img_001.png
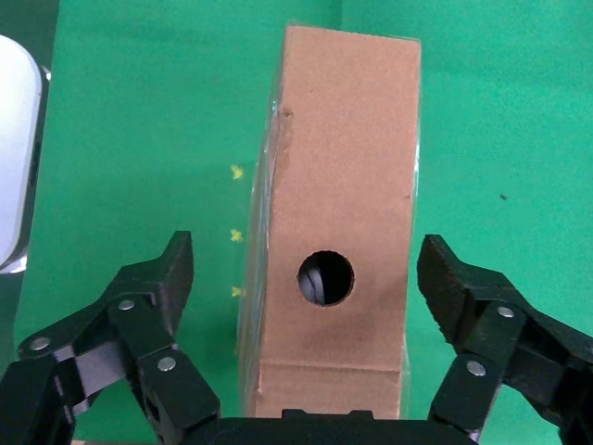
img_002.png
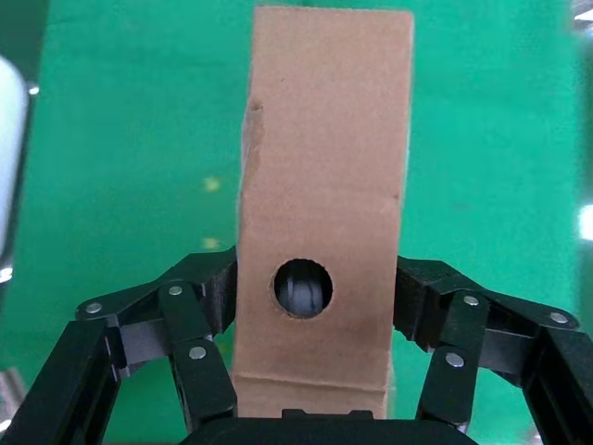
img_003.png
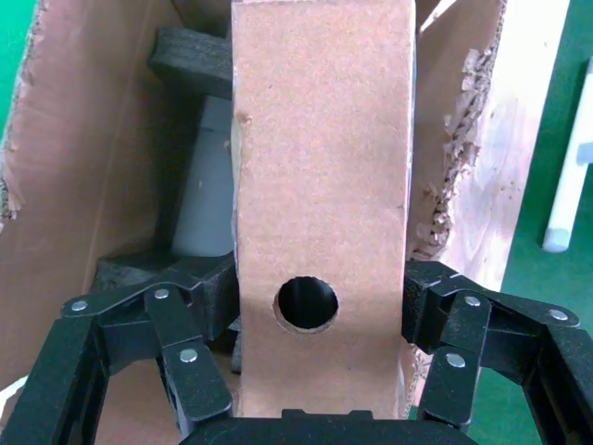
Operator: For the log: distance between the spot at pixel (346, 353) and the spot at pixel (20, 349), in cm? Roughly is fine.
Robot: 30
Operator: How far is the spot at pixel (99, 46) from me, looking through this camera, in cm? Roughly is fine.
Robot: 33
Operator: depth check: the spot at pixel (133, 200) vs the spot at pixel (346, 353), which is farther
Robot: spot at pixel (133, 200)
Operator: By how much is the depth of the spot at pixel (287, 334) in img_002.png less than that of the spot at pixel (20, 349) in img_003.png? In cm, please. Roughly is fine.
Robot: 18
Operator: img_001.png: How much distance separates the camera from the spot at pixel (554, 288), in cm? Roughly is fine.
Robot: 41
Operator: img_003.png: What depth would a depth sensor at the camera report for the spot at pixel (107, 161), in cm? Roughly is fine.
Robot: 38
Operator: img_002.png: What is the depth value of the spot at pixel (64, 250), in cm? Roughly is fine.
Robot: 39
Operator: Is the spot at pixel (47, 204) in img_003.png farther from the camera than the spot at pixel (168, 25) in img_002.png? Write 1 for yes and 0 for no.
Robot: 0
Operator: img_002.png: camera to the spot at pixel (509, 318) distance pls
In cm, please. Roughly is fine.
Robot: 11
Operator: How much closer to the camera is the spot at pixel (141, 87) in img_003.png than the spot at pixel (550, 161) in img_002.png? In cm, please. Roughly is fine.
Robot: 6
